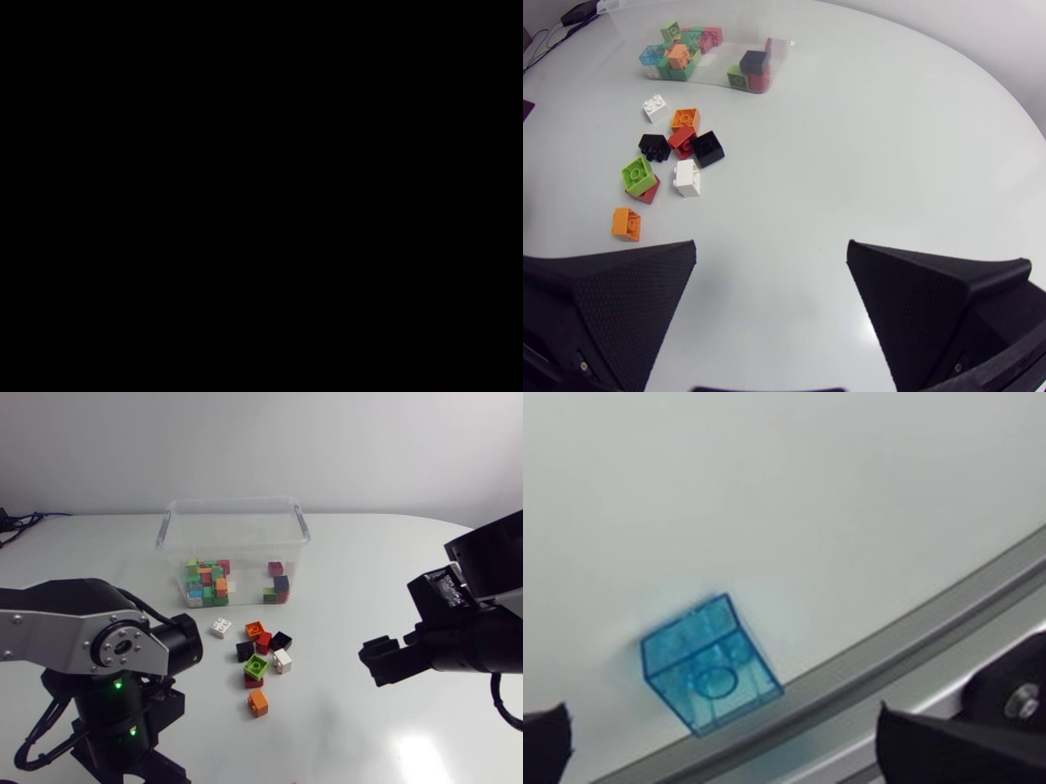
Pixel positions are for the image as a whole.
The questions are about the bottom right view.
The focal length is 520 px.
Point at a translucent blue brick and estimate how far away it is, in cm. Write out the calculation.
Position in the image: (712, 663)
Edge pixels: (658, 695), (754, 639)
Size in pixels = sqrt((754 - 658)**2 + (695 - 639)**2) = 111 px
Physical size ~ 3.4 cm
Depth = focal length * physical size / size in pixels = 520 * 3.4 / 111 = 15.9 cm
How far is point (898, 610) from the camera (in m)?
0.180
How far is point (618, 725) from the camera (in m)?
0.183
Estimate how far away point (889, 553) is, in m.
0.167
